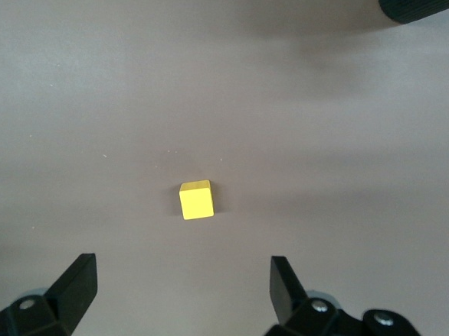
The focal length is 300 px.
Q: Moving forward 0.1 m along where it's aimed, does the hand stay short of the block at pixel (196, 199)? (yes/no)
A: Yes.
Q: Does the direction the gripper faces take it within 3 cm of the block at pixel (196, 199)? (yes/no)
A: No.
